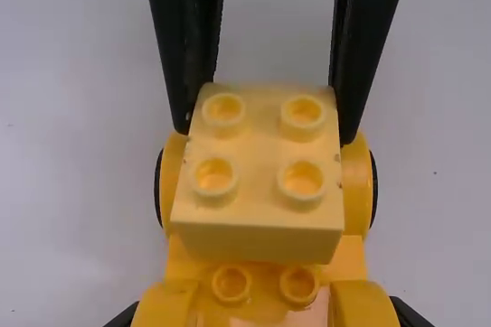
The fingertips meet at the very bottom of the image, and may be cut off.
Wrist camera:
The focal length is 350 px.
[request] Move the end effector until it points at the pale yellow block — how far in each direction, sideways and vertical in inches?
[reply] Left: 0.0in, up: 1.8in
